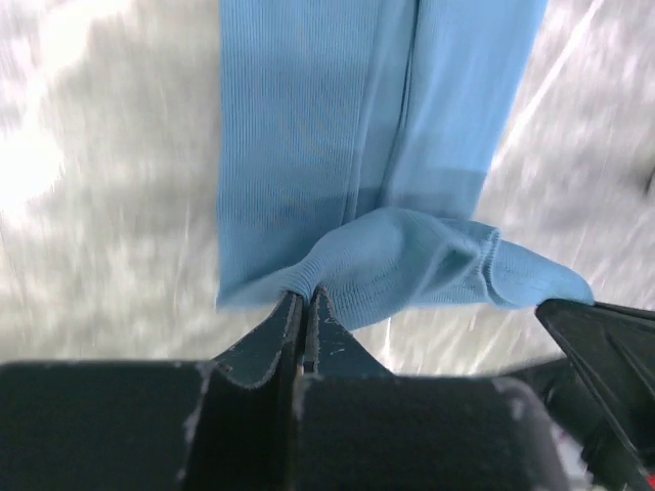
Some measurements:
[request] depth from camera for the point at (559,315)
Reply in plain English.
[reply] It's 0.21 m away.
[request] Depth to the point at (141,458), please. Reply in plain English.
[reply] The depth is 0.03 m.
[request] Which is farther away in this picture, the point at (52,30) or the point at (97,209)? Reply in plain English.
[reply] The point at (97,209) is farther.
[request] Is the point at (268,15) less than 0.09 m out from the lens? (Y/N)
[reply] N
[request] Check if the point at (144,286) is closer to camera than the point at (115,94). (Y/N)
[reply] N
